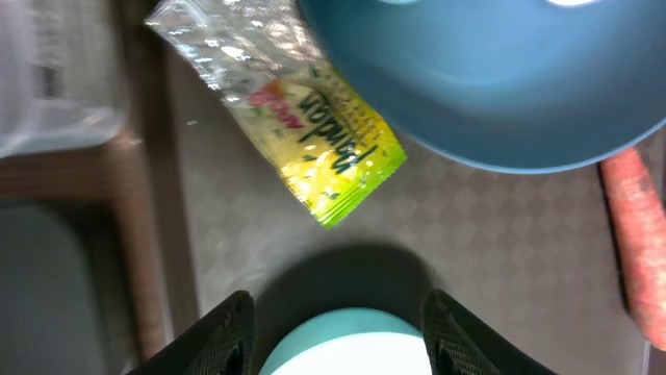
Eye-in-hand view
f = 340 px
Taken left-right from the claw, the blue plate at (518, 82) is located 0.10 metres to the right.
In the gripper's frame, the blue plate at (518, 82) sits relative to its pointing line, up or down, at 0.04 metres up.
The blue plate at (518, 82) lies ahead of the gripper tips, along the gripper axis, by 0.11 metres.
